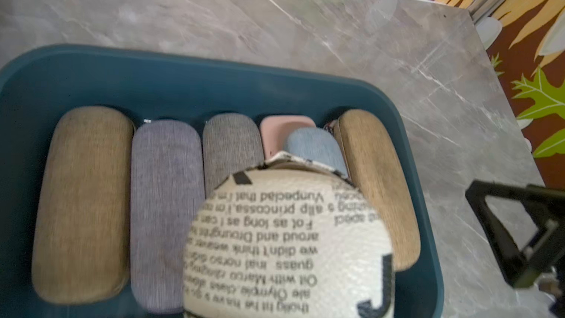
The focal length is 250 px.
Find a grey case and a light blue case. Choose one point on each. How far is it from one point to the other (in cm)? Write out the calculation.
Grey case: at (229, 145), depth ≈ 24.3 cm
Light blue case: at (315, 148), depth ≈ 24.2 cm
Gap across the image ≈ 8.3 cm
Depth gap = 24.3 - 24.2 = 0.1 cm
Total distance = √(gap across the image² + depth gap²) = √(8.3² + 0.1²) = 8.3 cm
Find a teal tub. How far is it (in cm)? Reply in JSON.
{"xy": [24, 74], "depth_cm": 18.6}
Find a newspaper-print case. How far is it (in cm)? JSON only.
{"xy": [282, 243], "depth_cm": 6.1}
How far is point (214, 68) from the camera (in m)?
0.229
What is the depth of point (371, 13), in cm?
43.1
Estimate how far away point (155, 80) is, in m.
0.226
